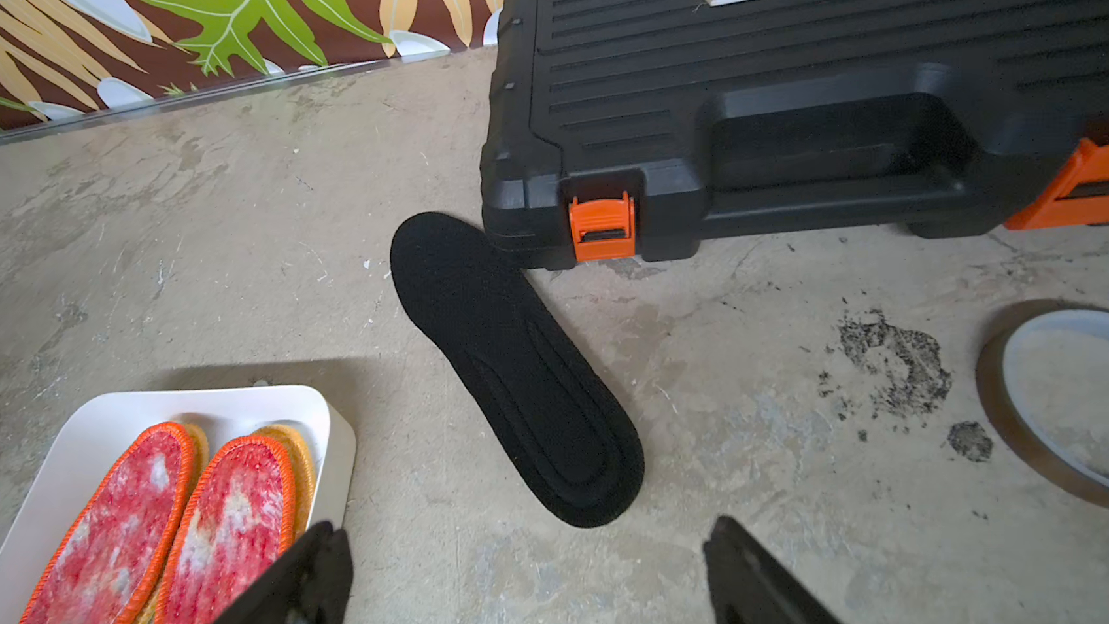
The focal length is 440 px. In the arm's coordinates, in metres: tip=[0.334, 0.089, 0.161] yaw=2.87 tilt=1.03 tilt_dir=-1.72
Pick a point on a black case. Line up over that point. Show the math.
Black case: pixel (812, 71)
Spot straight below the gripper: (581, 567)
Gap right in the picture ~ 0.142 m
Gap up in the picture ~ 0.209 m
Picture right, in the arm's axes = (cos(yaw), sin(yaw)) = (cos(2.87), sin(2.87)) = (-0.963, 0.268)
Picture up, in the arm's axes = (-sin(yaw), cos(yaw)) = (-0.268, -0.963)
Move = gap right * picture right + gap up * picture up = 0.142 * (-0.963, 0.268) + 0.209 * (-0.268, -0.963) = (-0.193, -0.163) m
New position = tip + move = (0.334, 0.089) + (-0.193, -0.163) = (0.141, -0.074) m
Distance to move = sqrt((-0.193)**2 + (-0.163)**2) = 0.253 m
Lined up before the move (within 0.02 m)? 0.253 >= 0.02, so no
